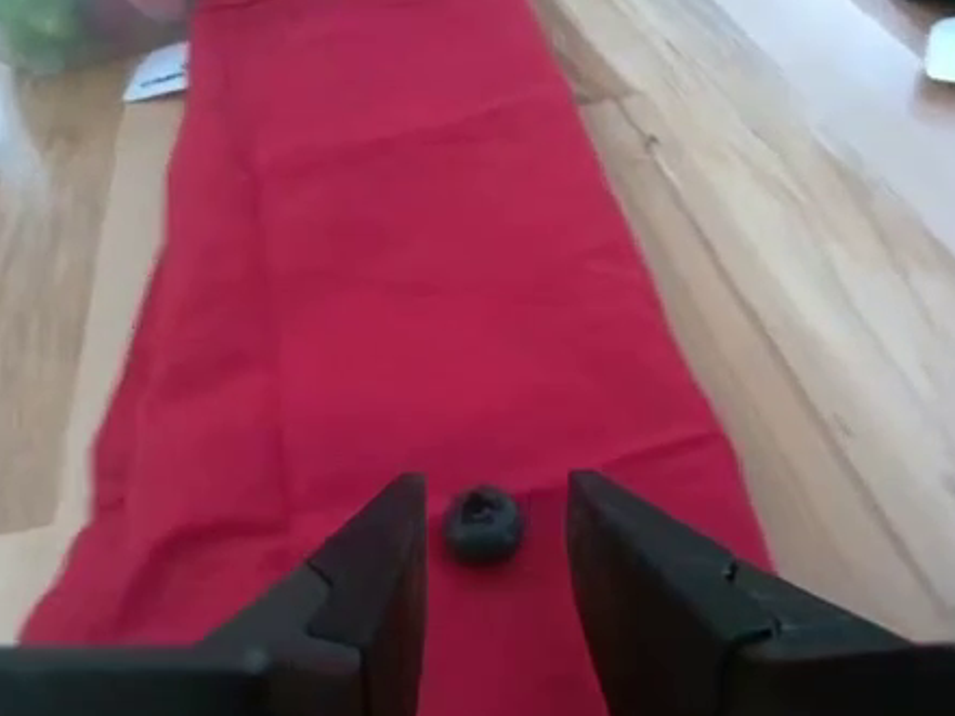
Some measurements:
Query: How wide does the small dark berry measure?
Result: 1.5 cm
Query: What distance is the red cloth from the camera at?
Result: 16.8 cm
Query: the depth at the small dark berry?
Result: 12.9 cm
